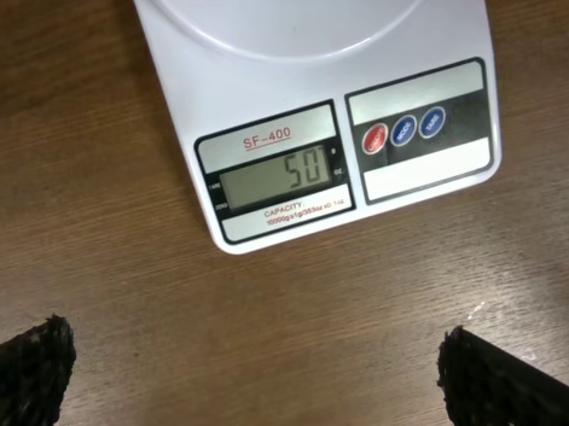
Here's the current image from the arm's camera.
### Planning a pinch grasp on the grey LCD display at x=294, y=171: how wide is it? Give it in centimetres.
1.8

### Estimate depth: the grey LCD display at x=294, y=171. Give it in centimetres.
19.1

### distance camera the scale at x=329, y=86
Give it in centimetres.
18.1

